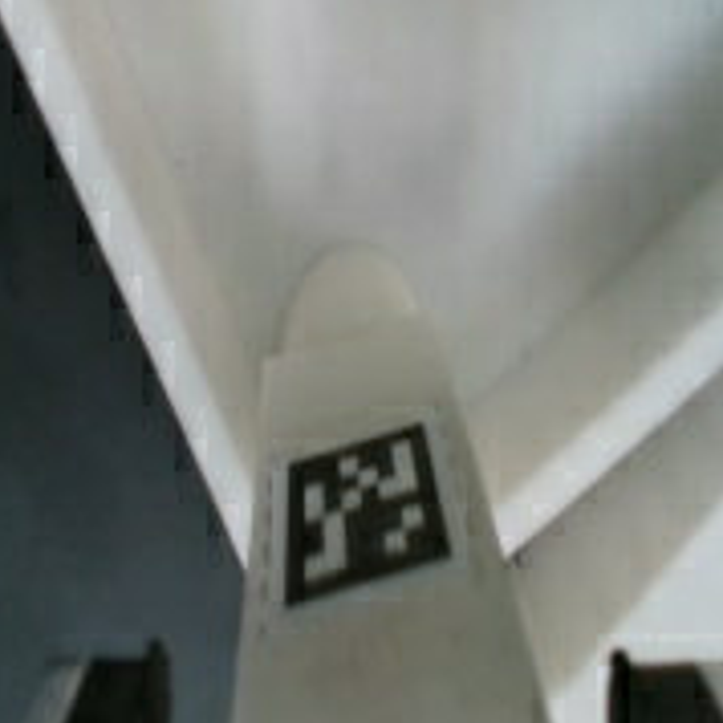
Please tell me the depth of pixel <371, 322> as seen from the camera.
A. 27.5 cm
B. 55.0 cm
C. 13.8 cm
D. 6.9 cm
C
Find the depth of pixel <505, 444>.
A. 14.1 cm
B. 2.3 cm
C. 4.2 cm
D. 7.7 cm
A
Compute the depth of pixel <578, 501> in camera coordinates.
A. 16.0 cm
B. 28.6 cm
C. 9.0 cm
A
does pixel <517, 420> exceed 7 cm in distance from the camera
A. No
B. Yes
B
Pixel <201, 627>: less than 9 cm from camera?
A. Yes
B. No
B
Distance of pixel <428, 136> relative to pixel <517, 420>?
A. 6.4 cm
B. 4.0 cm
B
